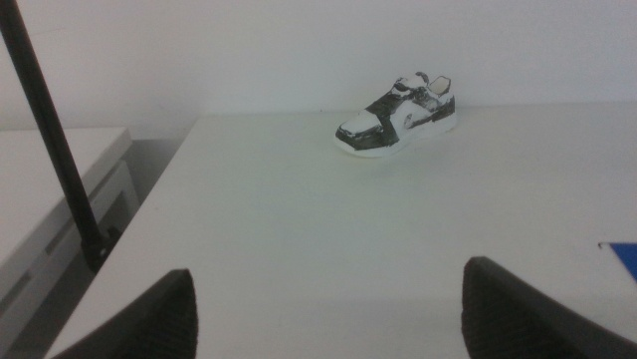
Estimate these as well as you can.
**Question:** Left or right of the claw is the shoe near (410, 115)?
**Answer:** right

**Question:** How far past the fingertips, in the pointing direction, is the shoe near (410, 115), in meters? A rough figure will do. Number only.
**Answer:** 0.41

